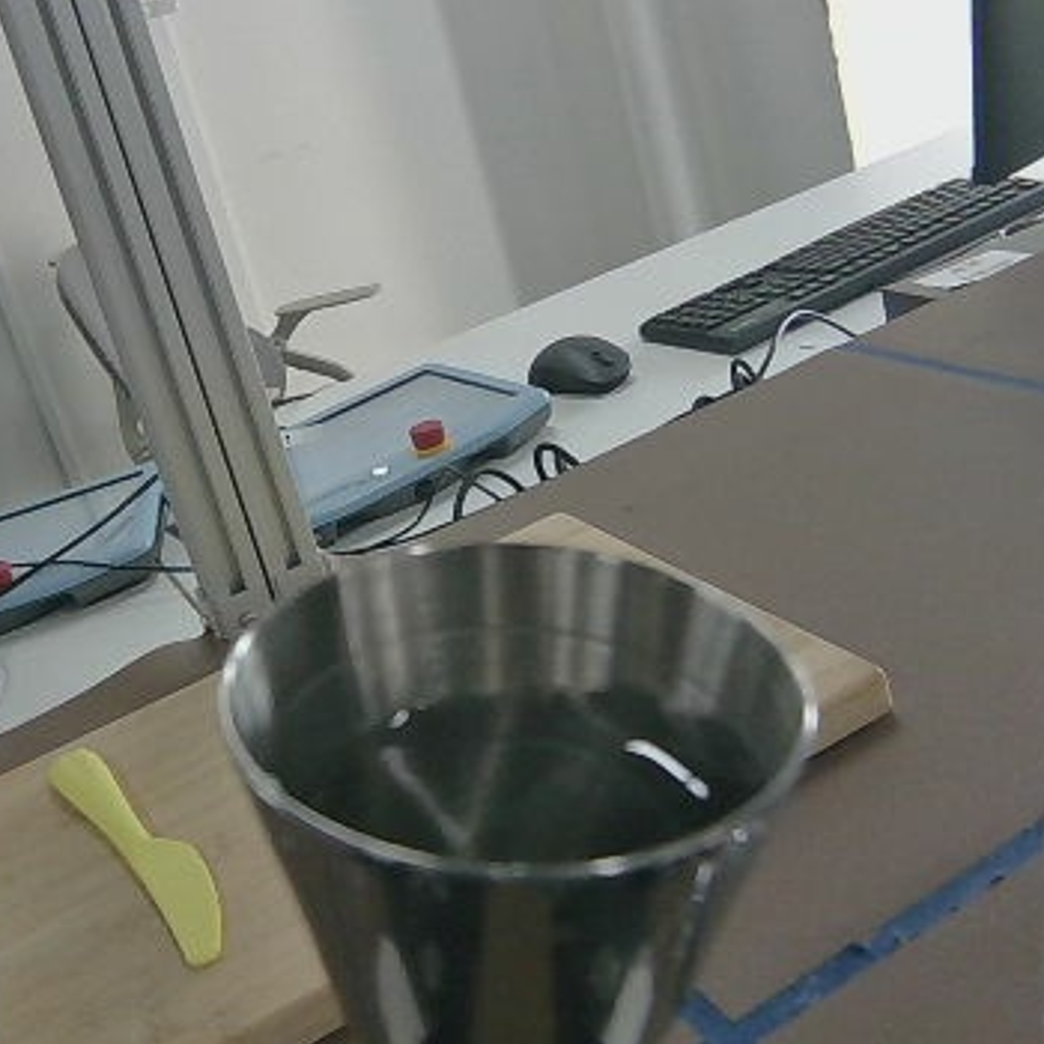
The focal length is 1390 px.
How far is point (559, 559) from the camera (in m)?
0.20
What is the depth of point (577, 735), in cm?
19.5
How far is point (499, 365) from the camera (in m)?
1.36
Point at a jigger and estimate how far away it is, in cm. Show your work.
Pixel: (511, 917)
Opposite edges: (258, 818), (768, 818)
Size in pixels = 768 - 258 = 510 px
Actual size ≈ 6.0 cm
Depth = focal length · actual size / size in pixels = 1390 · 6.0 / 510 = 16.4 cm
